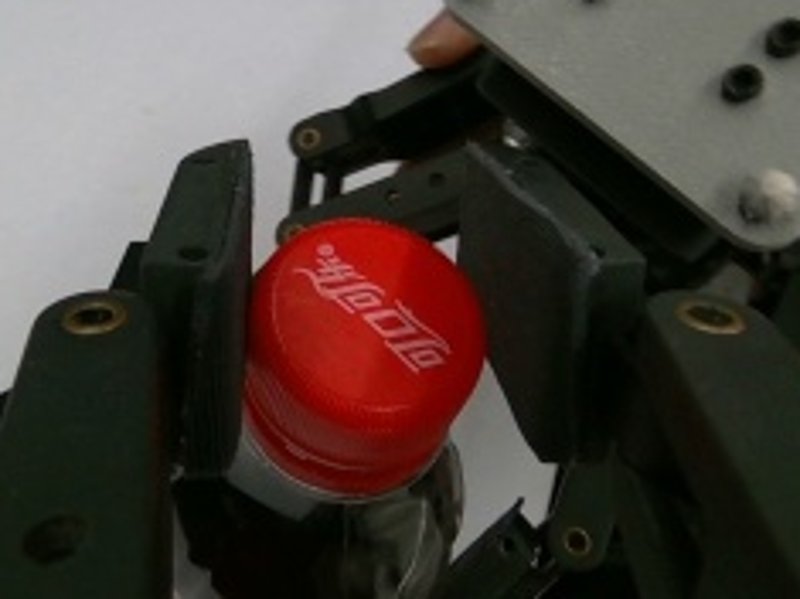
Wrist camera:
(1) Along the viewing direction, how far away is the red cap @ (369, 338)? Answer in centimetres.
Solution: 9.1 centimetres.
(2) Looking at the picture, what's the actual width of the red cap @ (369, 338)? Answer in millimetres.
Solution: 29 millimetres.
